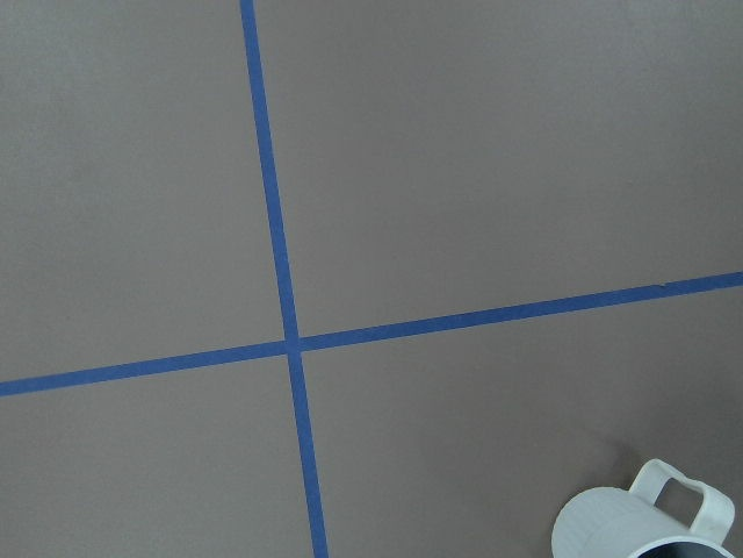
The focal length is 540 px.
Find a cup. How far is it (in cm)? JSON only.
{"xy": [605, 522], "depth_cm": 32.8}
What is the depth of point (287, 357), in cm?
38.5
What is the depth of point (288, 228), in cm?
39.1
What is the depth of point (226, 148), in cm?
39.5
